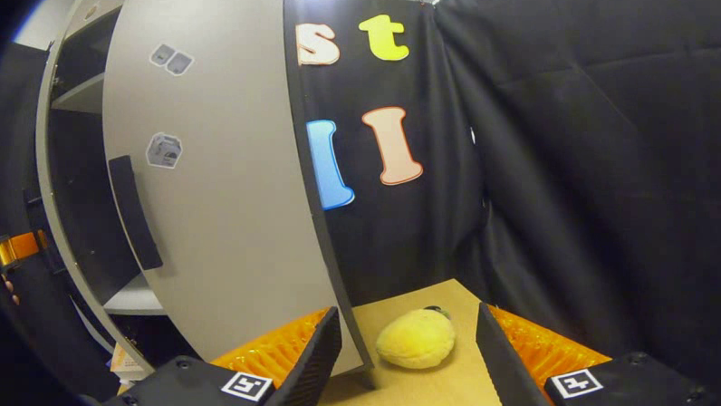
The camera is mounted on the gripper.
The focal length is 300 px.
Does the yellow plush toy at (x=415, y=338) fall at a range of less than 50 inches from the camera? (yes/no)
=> Yes.
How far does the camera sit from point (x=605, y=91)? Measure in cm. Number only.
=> 45.3
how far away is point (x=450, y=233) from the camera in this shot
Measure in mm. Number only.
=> 1105
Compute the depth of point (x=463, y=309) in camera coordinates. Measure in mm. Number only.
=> 782
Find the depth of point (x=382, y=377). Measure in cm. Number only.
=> 55.5
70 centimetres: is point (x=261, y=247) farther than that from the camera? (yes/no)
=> No.
